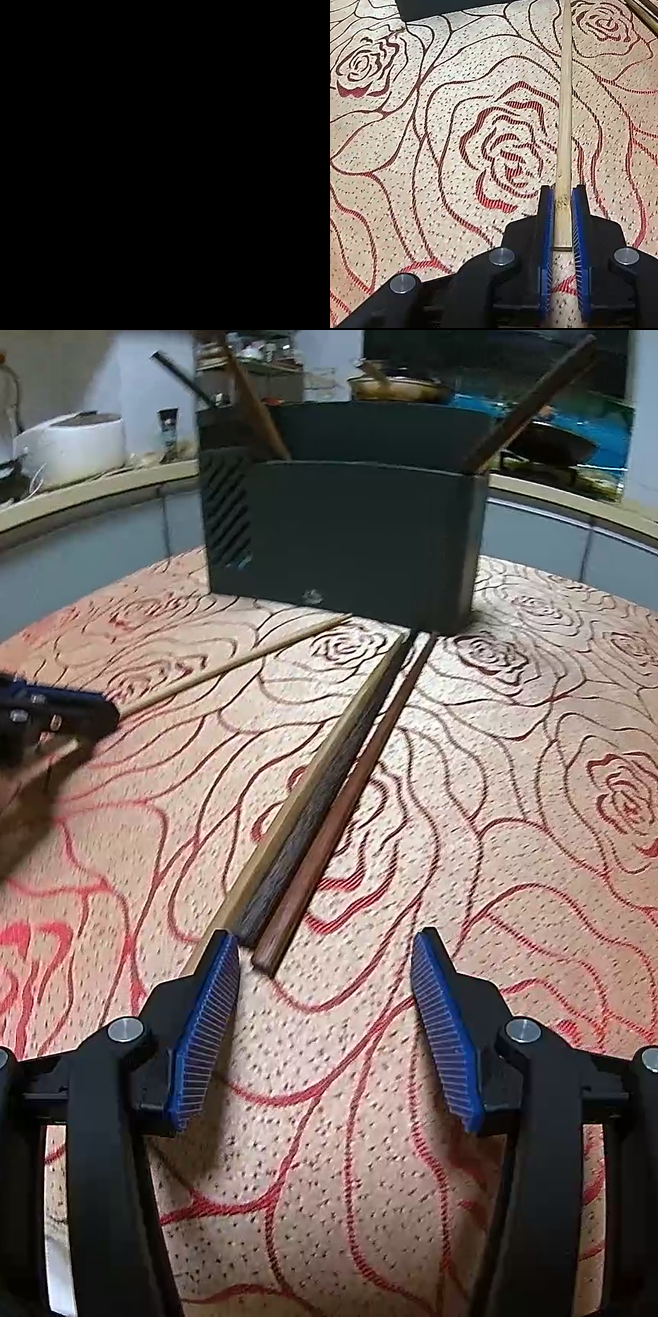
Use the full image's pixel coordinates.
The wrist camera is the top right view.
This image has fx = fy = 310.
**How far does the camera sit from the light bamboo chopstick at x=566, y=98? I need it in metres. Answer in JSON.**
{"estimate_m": 0.165}

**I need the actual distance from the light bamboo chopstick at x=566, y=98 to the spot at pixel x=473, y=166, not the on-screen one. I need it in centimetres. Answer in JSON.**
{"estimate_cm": 6.3}

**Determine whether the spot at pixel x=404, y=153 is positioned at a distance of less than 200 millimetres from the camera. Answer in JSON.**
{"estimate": true}

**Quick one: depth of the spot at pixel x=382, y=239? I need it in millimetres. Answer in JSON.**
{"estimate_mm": 136}

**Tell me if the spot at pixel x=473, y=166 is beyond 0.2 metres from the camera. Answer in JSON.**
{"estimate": false}

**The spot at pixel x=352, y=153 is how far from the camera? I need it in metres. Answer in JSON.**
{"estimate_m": 0.167}

